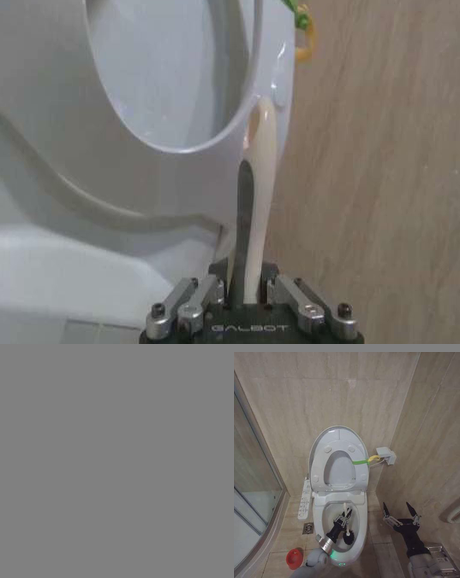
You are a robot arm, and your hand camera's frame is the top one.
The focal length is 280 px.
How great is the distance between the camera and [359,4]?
0.781m

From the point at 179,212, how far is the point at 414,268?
45.9 centimetres

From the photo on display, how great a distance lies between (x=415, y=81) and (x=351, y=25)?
23.5 centimetres

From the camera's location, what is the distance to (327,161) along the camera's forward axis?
70.7cm

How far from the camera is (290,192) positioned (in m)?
0.760

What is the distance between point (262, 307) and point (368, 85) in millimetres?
678

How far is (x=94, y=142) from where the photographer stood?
0.273m

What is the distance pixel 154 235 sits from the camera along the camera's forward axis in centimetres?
35.6

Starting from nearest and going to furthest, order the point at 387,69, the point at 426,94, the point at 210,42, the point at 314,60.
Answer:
the point at 210,42, the point at 426,94, the point at 387,69, the point at 314,60

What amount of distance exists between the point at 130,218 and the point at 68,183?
74mm

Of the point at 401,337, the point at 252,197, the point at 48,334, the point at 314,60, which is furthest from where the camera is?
the point at 314,60

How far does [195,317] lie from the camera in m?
0.119

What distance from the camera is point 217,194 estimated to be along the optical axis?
1.209ft

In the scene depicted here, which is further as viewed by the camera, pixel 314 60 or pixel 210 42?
pixel 314 60

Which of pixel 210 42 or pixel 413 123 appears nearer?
pixel 210 42

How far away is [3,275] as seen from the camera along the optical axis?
241 millimetres

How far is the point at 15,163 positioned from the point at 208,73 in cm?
26.0

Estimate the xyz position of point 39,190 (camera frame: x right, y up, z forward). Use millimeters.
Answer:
(-188, -14, 275)

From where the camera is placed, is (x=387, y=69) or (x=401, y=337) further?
(x=387, y=69)

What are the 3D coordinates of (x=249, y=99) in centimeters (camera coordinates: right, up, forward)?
(2.5, 6.9, 35.9)

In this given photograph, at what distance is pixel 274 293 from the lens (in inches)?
6.16

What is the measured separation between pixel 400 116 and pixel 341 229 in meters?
0.230

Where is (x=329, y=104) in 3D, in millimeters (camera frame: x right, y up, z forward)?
(267, 136, 753)
